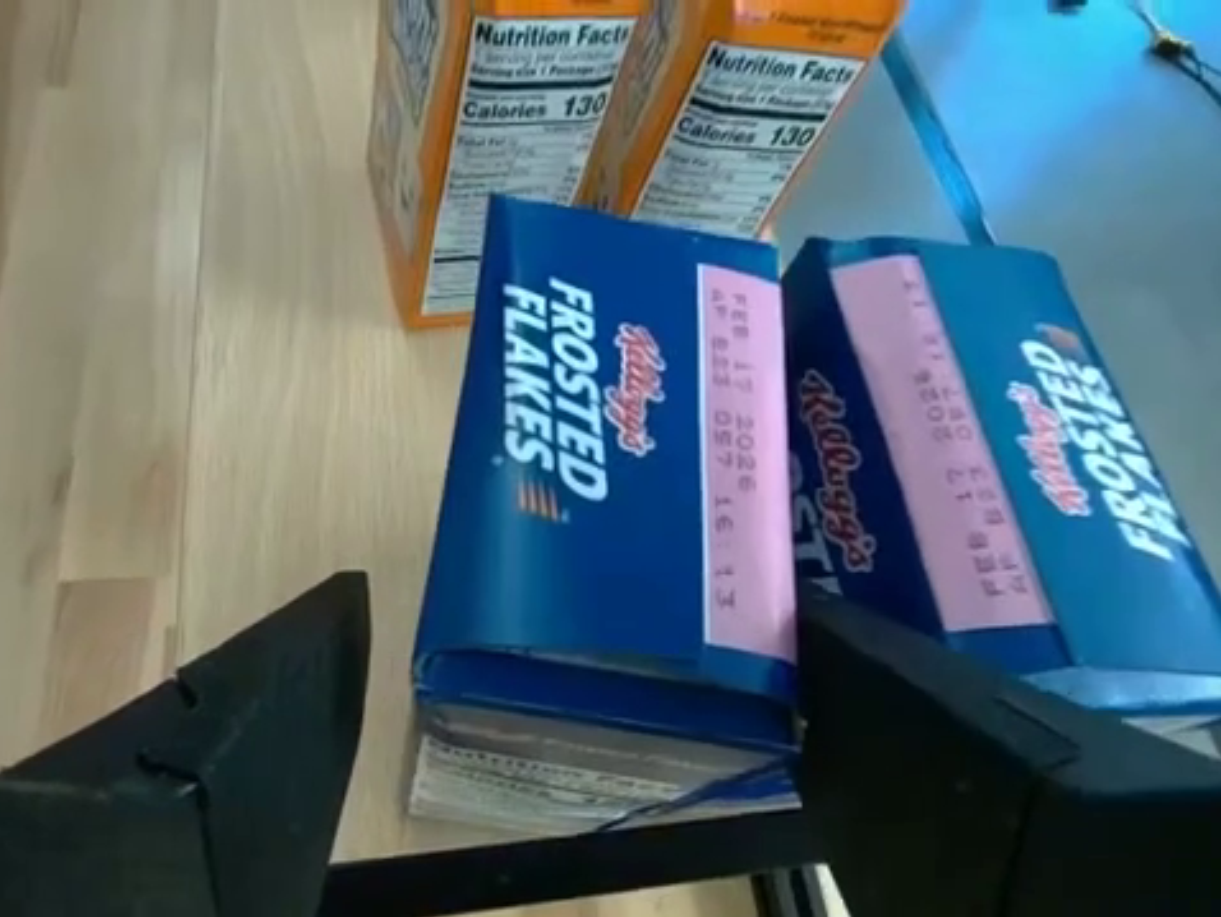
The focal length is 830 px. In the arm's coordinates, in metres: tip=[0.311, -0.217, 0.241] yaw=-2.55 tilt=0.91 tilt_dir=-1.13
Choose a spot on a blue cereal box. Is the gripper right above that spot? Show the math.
Blue cereal box: pixel (604, 655)
Where the gripper would land: (571, 599)
Error right in the image ≈ -0.003 m
Error up in the image ≈ -0.014 m
Image right, in the arm's axes = (cos(yaw), sin(yaw)) = (cos(-2.55), sin(-2.55)) = (-0.830, -0.558)
Image up, in the arm's axes = (-sin(yaw), cos(yaw)) = (0.558, -0.830)
Move = error right × image right + error up × image up = -0.003 × (-0.830, -0.558) + (-0.014) × (0.558, -0.830) = (-0.005, 0.013) m
New position = tip + move = (0.311, -0.217) + (-0.005, 0.013) = (0.306, -0.204) m
Distance to move = √((-0.005)² + 0.013²) = 0.014 m
Lined up (within 0.02 m)? 0.014 < 0.02, so yes
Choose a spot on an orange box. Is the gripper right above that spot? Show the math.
Orange box: pixel (494, 77)
Where the gripper would land: (571, 599)
Error right in the image ≈ -0.009 m
Error up in the image ≈ 0.121 m
Image right, in the arm's axes = (cos(yaw), sin(yaw)) = (cos(-2.55), sin(-2.55)) = (-0.830, -0.558)
Image up, in the arm's axes = (-sin(yaw), cos(yaw)) = (0.558, -0.830)
Move = error right × image right + error up × image up = -0.009 × (-0.830, -0.558) + 0.121 × (0.558, -0.830) = (0.075, -0.095) m
New position = tip + move = (0.311, -0.217) + (0.075, -0.095) = (0.386, -0.312) m
Distance to move = √(0.075² + (-0.095)²) = 0.121 m
Lined up (within 0.02 m)? 0.121 ≥ 0.02, so no
